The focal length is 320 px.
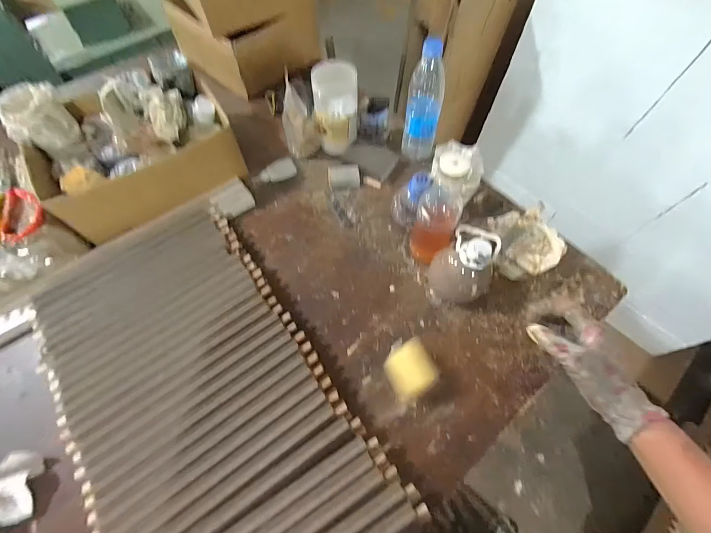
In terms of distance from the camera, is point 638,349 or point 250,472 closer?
point 250,472

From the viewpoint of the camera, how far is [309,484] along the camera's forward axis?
15.01 inches

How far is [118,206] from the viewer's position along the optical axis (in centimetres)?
55.9

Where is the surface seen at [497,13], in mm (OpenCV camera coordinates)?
(346, -616, 784)

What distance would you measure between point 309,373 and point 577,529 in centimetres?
115.5

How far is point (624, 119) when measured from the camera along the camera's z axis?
0.77 meters

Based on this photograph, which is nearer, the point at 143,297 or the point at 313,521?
the point at 313,521

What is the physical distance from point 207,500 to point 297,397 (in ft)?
0.47

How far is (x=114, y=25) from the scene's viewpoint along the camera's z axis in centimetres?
109.3

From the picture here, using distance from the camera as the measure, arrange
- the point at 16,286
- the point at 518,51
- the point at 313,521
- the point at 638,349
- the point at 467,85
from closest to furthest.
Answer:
1. the point at 313,521
2. the point at 16,286
3. the point at 518,51
4. the point at 467,85
5. the point at 638,349

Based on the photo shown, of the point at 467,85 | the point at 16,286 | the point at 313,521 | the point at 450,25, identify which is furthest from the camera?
the point at 467,85

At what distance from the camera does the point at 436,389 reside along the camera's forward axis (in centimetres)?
47.1

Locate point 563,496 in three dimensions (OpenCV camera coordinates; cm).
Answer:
(67.6, 74.8, 104.8)

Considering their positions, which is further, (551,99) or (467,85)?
(467,85)

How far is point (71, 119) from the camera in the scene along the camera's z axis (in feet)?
1.84

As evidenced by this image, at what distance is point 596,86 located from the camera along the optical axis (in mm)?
769

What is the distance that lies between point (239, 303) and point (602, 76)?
93.8cm

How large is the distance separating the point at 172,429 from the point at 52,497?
17.5cm

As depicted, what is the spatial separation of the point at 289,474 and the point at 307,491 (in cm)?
2.8

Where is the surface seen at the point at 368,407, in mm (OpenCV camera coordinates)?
(19, 203, 464)

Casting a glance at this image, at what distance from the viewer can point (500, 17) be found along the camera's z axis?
0.80 m

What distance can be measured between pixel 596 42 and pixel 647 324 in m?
0.90

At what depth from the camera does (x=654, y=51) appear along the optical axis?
0.66m
